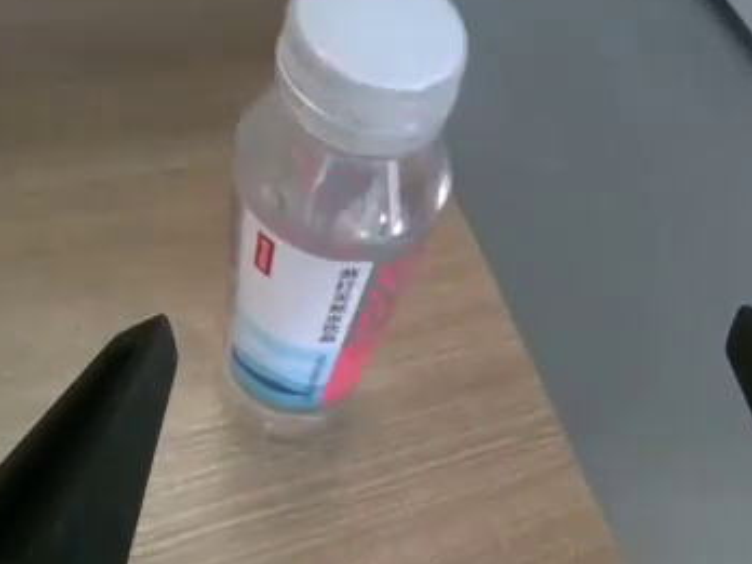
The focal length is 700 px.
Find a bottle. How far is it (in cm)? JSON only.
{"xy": [344, 180], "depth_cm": 16.7}
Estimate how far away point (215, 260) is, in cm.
32.5
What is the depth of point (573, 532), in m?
0.323
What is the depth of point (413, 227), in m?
0.182
